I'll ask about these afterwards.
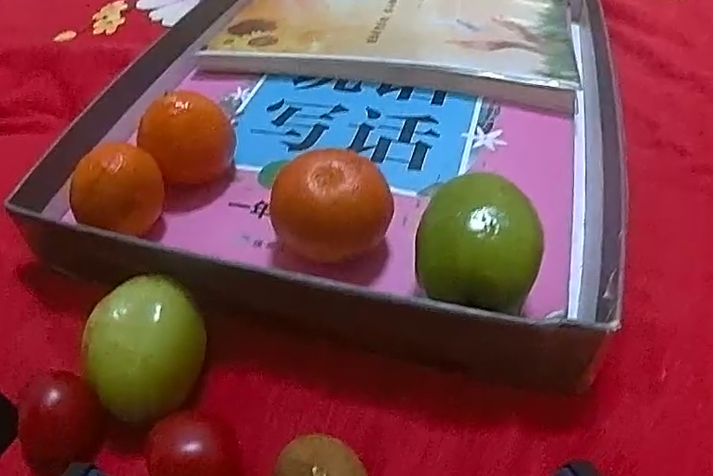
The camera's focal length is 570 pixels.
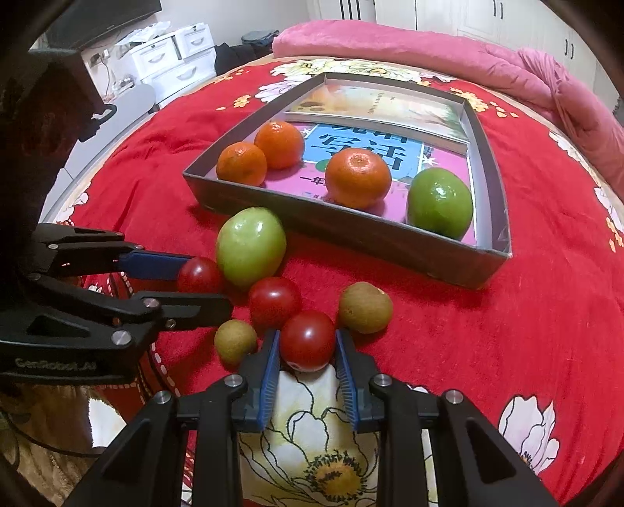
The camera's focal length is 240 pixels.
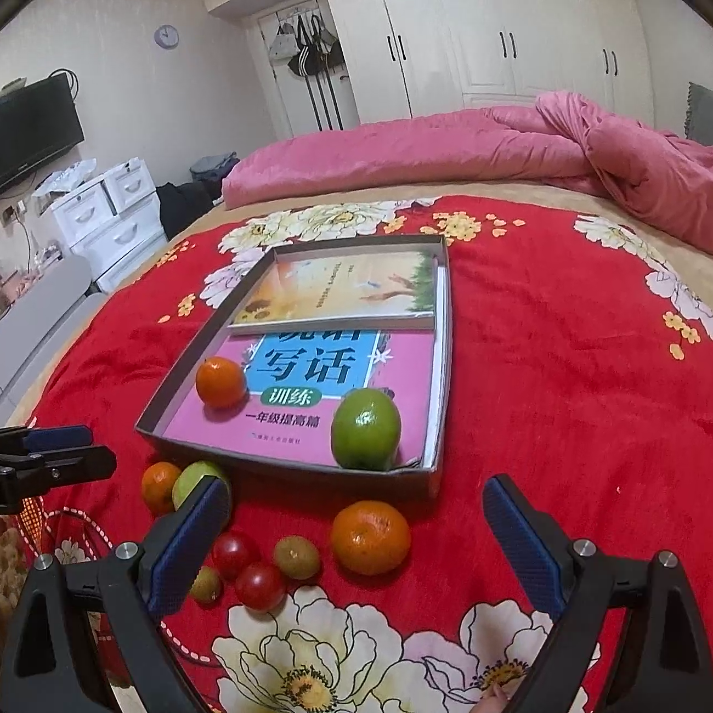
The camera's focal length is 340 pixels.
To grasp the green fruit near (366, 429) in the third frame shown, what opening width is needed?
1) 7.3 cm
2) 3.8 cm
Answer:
2
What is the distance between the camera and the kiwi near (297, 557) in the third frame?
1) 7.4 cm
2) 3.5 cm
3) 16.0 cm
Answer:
3
